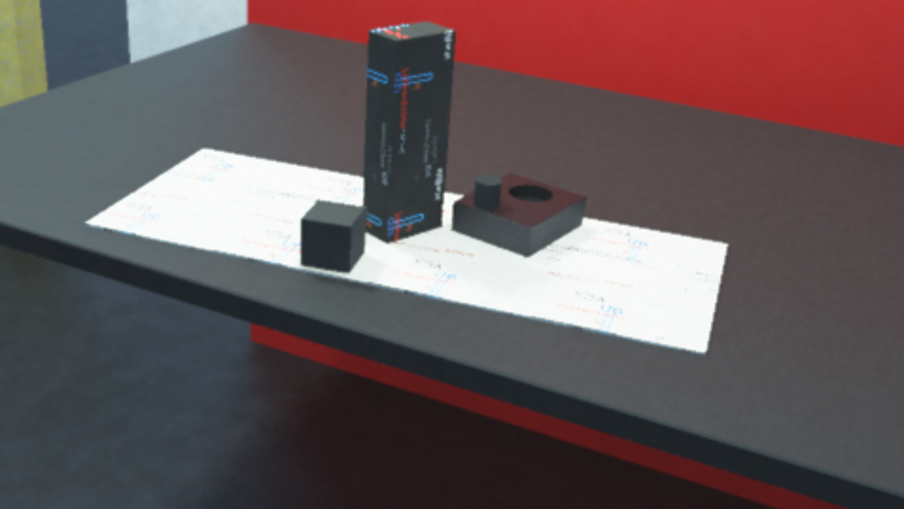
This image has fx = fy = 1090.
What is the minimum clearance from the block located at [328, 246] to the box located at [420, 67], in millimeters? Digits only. 29
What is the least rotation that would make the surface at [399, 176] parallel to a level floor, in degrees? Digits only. 90
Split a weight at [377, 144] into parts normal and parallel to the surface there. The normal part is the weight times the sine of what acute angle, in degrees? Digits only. 0
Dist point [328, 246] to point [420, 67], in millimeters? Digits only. 192
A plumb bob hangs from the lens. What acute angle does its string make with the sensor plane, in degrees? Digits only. 26
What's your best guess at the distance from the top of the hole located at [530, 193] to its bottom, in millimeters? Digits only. 14
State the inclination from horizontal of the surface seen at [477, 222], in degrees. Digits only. 89
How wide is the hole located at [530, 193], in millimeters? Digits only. 47
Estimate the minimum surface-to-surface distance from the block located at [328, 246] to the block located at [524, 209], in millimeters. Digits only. 106
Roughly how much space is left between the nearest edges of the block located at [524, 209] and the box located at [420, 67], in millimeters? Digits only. 10
